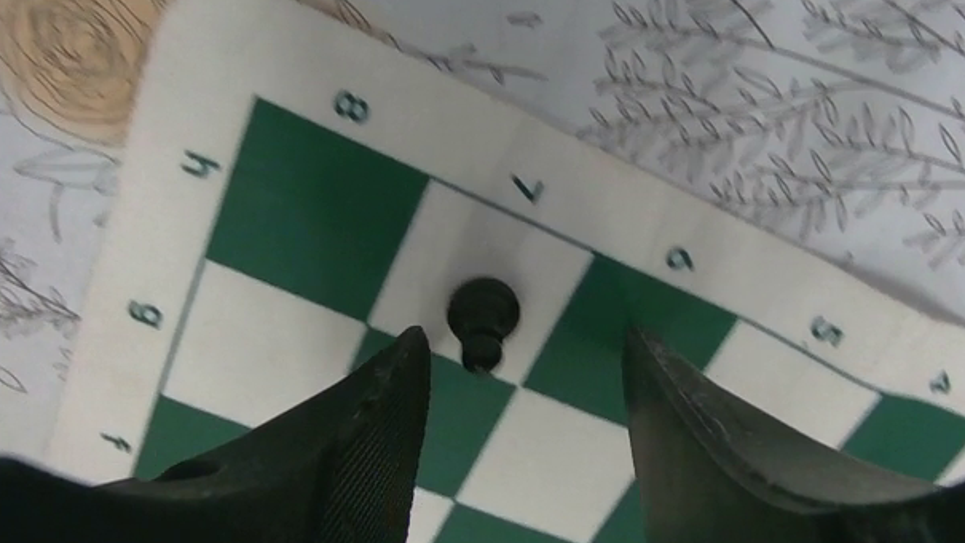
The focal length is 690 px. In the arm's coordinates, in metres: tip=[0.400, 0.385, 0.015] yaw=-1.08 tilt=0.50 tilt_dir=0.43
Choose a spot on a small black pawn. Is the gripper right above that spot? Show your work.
Small black pawn: pixel (484, 307)
Spot straight below the gripper: (527, 331)
Offset right in the picture ≈ -0.010 m
Offset up in the picture ≈ 0.010 m
Picture right, in the arm's axes = (cos(yaw), sin(yaw)) = (cos(-1.08), sin(-1.08)) = (0.471, -0.882)
Picture up, in the arm's axes = (-sin(yaw), cos(yaw)) = (0.882, 0.471)
Move = offset right × picture right + offset up × picture up = -0.010 × (0.471, -0.882) + 0.010 × (0.882, 0.471) = (0.004, 0.014) m
New position = tip + move = (0.400, 0.385) + (0.004, 0.014) = (0.404, 0.399) m
Distance to move = √(0.004² + 0.014²) = 0.015 m
Lined up (within 0.02 m)? 0.015 < 0.02, so yes
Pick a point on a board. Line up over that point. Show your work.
Board: pixel (338, 184)
Spot straight below the gripper: (527, 331)
Offset right in the picture ≈ -0.038 m
Offset up in the picture ≈ 0.035 m
Picture right, in the arm's axes = (cos(yaw), sin(yaw)) = (cos(-1.08), sin(-1.08)) = (0.471, -0.882)
Picture up, in the arm's axes = (-sin(yaw), cos(yaw)) = (0.882, 0.471)
Move = offset right × picture right + offset up × picture up = -0.038 × (0.471, -0.882) + 0.035 × (0.882, 0.471) = (0.013, 0.050) m
New position = tip + move = (0.400, 0.385) + (0.013, 0.050) = (0.413, 0.435) m
Distance to move = √(0.013² + 0.050²) = 0.052 m
Lined up to begin with (within 0.02 m)? 0.052 ≥ 0.02, so no
